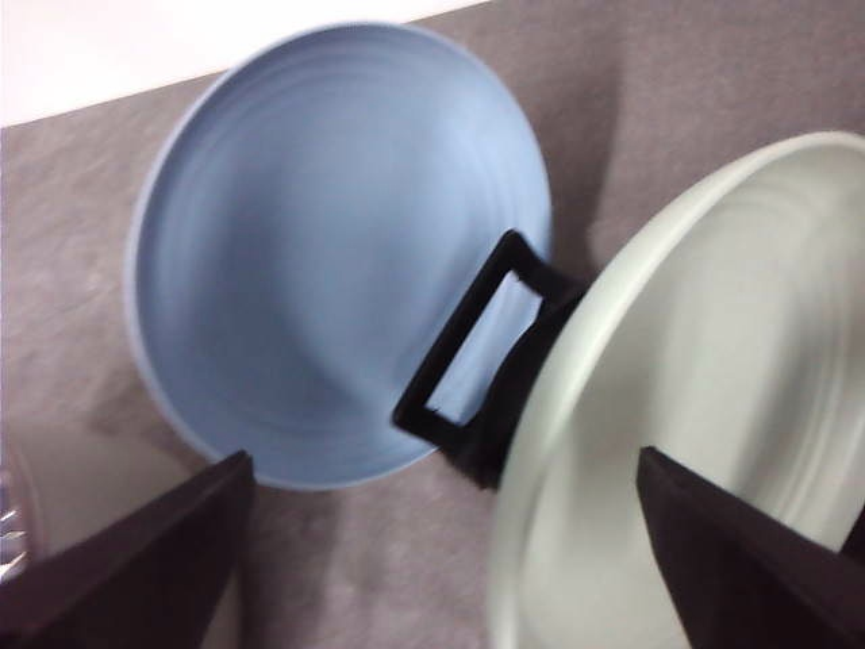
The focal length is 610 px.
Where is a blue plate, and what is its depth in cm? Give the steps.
Pixel: (329, 199)
Opposite edges: (207, 453), (446, 42)
Apparent span = sqrt((446 - 207)^2 + (453 - 42)^2) = 475 px
Physical span ≈ 19.1 cm
Depth = focal length * physical span / apparent span = 610 * 19.1 / 475 = 24.5 cm
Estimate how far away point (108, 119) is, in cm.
60.1
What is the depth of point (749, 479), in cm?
22.9
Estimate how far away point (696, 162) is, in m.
0.333
